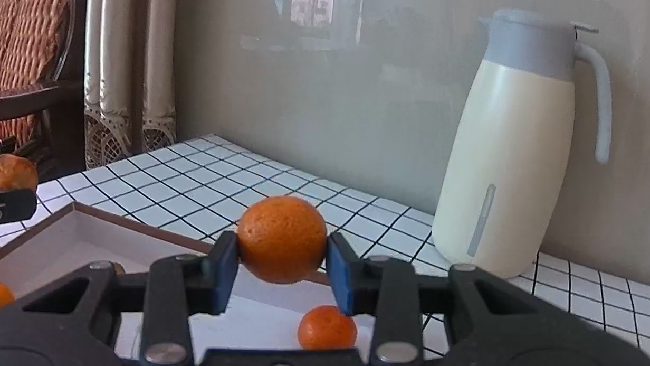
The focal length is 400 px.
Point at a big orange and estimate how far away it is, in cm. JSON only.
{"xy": [282, 235], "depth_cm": 13.6}
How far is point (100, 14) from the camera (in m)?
0.641
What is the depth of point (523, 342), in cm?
5.3
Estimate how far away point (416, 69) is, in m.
0.487
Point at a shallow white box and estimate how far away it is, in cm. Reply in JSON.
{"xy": [264, 314], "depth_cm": 30.2}
